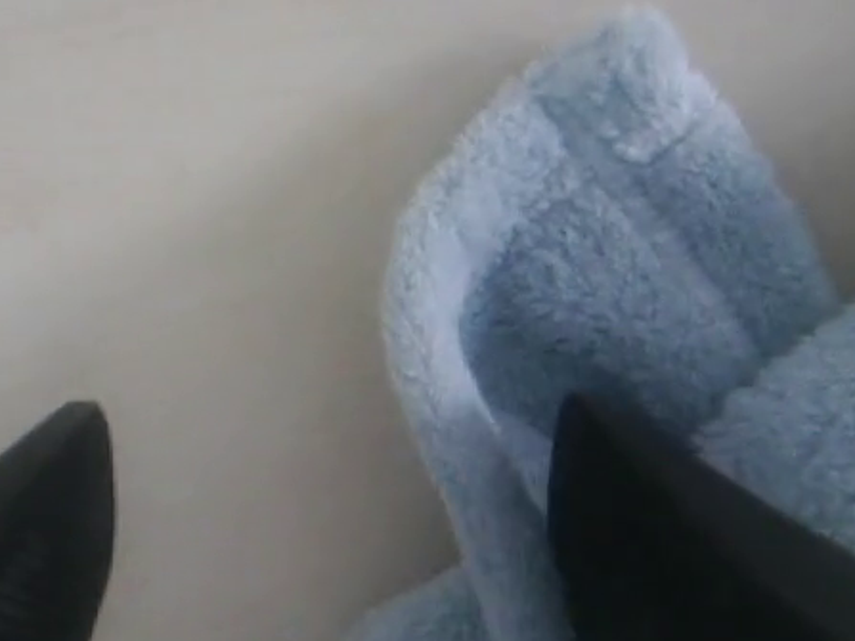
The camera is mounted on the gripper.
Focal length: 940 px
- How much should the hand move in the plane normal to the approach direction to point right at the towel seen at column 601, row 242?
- It's 3.7 centimeters right and 2.6 centimeters up.
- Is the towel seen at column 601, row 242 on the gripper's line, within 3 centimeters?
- no
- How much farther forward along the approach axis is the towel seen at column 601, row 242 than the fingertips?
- Estimated 2.7 centimeters.
